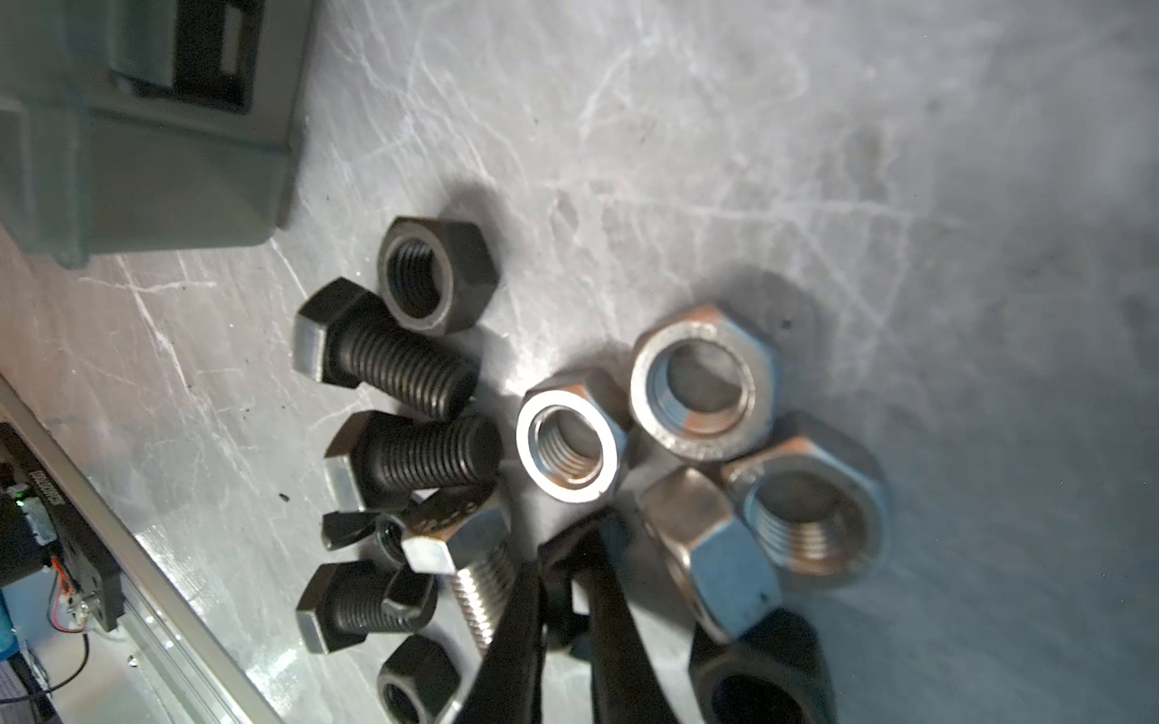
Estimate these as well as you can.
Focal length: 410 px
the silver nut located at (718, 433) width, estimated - 23 millimetres.
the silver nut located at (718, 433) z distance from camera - 70 millimetres.
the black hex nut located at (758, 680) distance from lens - 78 millimetres.
